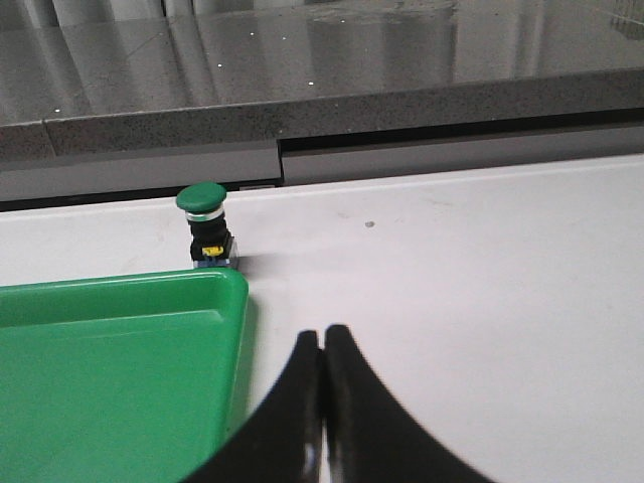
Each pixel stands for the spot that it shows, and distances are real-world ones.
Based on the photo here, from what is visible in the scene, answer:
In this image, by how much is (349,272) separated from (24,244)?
324 mm

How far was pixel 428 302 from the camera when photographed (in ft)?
1.209

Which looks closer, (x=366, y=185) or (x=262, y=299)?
(x=262, y=299)

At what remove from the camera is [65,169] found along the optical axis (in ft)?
1.755

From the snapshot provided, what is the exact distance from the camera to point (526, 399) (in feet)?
0.957

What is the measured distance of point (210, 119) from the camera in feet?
1.622

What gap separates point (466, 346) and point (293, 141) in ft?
0.998

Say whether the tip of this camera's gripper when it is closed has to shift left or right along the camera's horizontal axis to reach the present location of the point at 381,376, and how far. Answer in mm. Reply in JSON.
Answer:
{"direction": "right", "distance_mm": 37}

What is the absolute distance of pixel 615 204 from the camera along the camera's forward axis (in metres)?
0.460

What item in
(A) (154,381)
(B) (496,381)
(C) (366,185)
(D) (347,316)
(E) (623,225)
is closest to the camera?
(B) (496,381)

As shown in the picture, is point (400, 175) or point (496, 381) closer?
point (496, 381)

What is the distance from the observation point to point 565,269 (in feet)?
1.276

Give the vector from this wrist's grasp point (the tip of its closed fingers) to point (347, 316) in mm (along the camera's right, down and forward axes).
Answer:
(18, 32, 247)

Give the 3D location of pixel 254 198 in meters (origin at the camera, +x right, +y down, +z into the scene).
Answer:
(-0.069, -0.033, 0.530)

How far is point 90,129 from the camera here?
0.497m

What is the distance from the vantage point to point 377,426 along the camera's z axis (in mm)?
74

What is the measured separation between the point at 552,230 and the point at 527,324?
127 millimetres

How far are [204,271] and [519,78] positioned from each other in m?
0.348

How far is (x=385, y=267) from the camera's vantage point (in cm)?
40.9

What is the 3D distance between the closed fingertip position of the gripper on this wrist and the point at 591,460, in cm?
21.5

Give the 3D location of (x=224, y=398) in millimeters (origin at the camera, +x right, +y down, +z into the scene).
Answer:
(-52, 94, 278)

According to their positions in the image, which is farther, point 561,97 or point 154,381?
point 561,97

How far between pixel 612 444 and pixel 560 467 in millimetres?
33

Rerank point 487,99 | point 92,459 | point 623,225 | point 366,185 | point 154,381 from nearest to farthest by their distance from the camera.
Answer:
point 92,459
point 154,381
point 623,225
point 487,99
point 366,185

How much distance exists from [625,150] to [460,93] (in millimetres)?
210

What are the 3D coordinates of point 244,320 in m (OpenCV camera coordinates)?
(-0.051, 0.062, 0.339)

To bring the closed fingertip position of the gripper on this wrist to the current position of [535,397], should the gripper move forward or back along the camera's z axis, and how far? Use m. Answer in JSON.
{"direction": "forward", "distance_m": 0.176}
